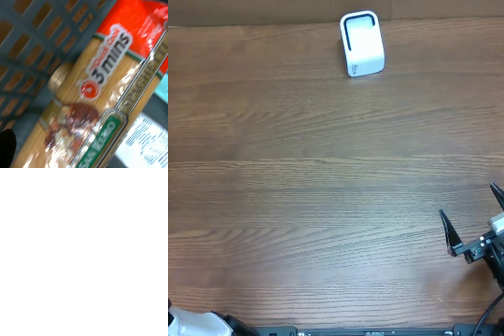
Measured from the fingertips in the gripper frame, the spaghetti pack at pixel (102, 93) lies 0.9 cm right, 0.1 cm up and 5.4 cm forward.
